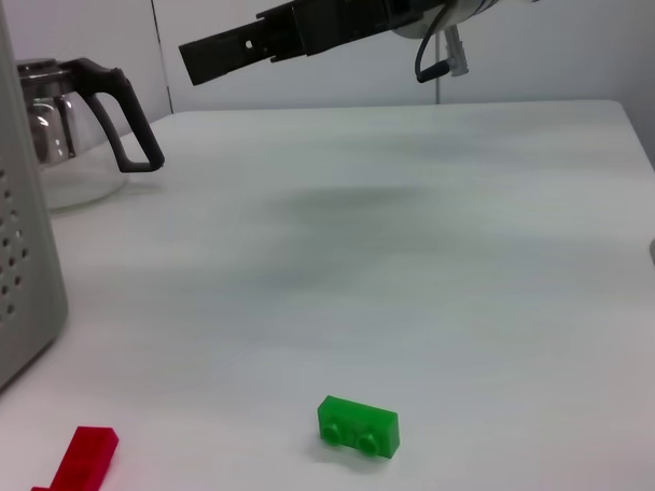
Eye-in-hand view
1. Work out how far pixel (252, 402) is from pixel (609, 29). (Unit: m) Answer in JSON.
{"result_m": 0.691}
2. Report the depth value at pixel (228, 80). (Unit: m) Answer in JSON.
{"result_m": 0.930}
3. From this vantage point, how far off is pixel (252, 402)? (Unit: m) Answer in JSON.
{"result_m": 0.296}
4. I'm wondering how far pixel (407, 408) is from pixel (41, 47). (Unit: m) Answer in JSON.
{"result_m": 0.599}
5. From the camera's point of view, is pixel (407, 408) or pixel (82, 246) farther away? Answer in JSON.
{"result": "pixel (82, 246)"}
